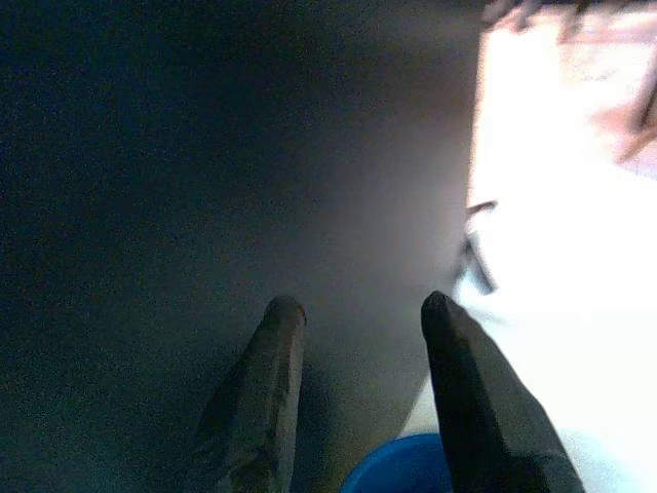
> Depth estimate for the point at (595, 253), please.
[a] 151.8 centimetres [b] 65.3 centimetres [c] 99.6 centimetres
[c]
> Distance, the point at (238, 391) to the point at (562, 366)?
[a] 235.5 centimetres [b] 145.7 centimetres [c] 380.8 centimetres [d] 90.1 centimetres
[d]
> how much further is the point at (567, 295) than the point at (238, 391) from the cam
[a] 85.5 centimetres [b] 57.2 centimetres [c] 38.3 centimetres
[a]
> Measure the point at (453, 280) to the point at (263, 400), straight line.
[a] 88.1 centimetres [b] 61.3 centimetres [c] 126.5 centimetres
[a]
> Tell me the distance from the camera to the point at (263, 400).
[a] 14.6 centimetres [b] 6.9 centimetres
[b]
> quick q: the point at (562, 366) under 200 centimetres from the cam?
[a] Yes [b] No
[a]
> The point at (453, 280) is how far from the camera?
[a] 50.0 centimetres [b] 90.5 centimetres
[b]
